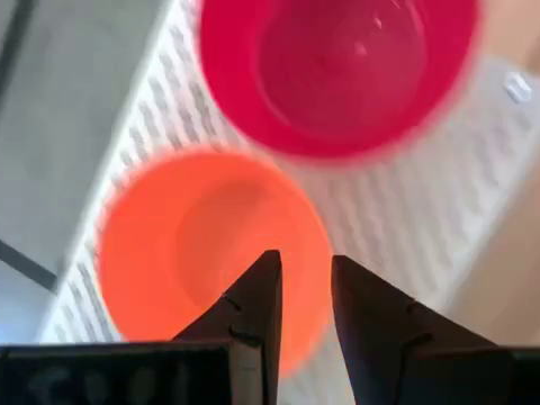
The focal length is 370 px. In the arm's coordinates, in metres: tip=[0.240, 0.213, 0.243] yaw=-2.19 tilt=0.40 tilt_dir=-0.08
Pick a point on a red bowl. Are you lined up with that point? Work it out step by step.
Red bowl: pixel (332, 72)
Going straight down, the gripper lands at: (333, 237)
Offset right in the picture ≈ 0.000 m
Offset up in the picture ≈ 0.091 m
Picture right, in the arm's axes = (cos(yaw), sin(yaw)) = (cos(-2.19), sin(-2.19)) = (-0.580, -0.814)
Picture up, in the arm's axes = (-sin(yaw), cos(yaw)) = (0.814, -0.580)
Move = offset right · picture right + offset up · picture up = 0.000 · (-0.580, -0.814) + 0.091 · (0.814, -0.580) = (0.074, -0.053) m
Target = tip + move = (0.240, 0.213) + (0.074, -0.053) = (0.314, 0.160) m
Length of the move = √(0.074² + (-0.053)²) = 0.091 m
Lined up (within 0.02 m)? 0.091 ≥ 0.02, so no
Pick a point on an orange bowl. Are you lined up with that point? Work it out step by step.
Orange bowl: pixel (212, 208)
Going straight down, the gripper lands at: (333, 237)
Offset right in the picture ≈ -0.067 m
Offset up in the picture ≈ 0.018 m
Picture right, in the arm's axes = (cos(yaw), sin(yaw)) = (cos(-2.19), sin(-2.19)) = (-0.580, -0.814)
Picture up, in the arm's axes = (-sin(yaw), cos(yaw)) = (0.814, -0.580)
Move = offset right · picture right + offset up · picture up = -0.067 · (-0.580, -0.814) + 0.018 · (0.814, -0.580) = (0.054, 0.044) m
Target = tip + move = (0.240, 0.213) + (0.054, 0.044) = (0.294, 0.257) m
Length of the move = √(0.054² + 0.044²) = 0.070 m
Lined up (within 0.02 m)? 0.070 ≥ 0.02, so no
